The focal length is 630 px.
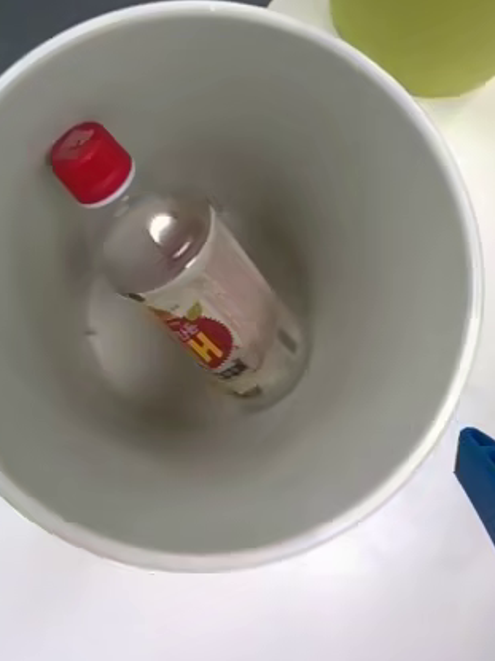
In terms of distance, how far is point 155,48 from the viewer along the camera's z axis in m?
0.241

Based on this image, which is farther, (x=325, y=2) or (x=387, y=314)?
(x=325, y=2)

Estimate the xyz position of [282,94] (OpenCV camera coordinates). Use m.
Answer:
(0.016, -0.105, 0.271)

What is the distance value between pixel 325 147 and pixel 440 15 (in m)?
0.140

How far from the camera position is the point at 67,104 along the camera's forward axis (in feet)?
0.819

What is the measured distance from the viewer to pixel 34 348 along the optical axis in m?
0.321

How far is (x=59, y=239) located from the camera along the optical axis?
34.3 centimetres

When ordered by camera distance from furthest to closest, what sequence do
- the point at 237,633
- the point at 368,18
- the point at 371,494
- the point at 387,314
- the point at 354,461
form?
the point at 237,633, the point at 368,18, the point at 387,314, the point at 354,461, the point at 371,494

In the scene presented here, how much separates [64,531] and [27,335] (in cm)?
13.1

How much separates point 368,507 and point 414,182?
0.127 m

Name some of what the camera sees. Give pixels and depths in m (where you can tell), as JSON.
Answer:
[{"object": "gray bin", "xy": [373, 91], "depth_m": 0.238}, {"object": "plastic bottle", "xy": [191, 292]}]

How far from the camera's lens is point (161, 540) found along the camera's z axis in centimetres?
22.8

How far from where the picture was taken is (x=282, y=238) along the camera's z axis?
41.3 cm

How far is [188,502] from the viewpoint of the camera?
278mm

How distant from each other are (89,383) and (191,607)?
0.172 meters

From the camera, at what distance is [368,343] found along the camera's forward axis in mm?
316

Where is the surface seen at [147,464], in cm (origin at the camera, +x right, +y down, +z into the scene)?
(-5.2, 6.8, 32.8)

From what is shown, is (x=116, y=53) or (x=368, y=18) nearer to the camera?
(x=116, y=53)
